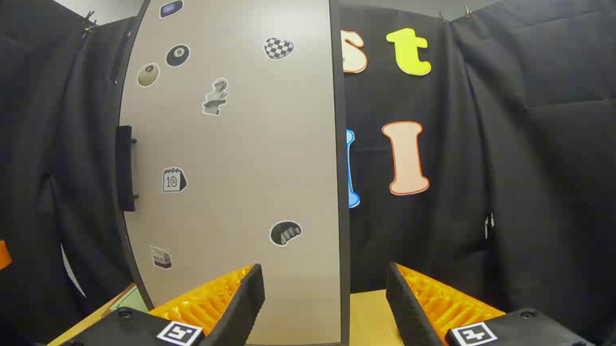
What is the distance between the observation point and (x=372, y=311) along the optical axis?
0.62 meters

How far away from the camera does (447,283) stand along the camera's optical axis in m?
0.74

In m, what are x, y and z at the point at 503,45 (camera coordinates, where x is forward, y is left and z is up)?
(0.586, -0.674, 0.503)

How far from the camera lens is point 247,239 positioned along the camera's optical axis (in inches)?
14.88

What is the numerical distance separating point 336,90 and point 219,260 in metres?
0.35

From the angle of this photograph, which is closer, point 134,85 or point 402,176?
point 134,85

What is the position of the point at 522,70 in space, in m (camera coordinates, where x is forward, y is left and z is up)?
(0.535, -0.681, 0.369)

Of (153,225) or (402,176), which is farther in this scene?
(402,176)

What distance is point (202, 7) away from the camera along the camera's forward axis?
0.34 m

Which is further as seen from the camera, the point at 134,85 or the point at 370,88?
the point at 370,88

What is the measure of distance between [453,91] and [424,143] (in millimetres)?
259

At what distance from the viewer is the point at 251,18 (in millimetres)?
350

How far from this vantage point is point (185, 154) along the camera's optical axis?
1.190 ft

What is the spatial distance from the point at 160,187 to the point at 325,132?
0.919ft

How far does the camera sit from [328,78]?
366 millimetres

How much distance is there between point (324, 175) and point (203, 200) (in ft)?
0.63

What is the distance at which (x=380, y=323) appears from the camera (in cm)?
55.6

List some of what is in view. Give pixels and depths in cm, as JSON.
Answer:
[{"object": "closed cabinet door", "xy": [238, 157], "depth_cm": 36.8}]
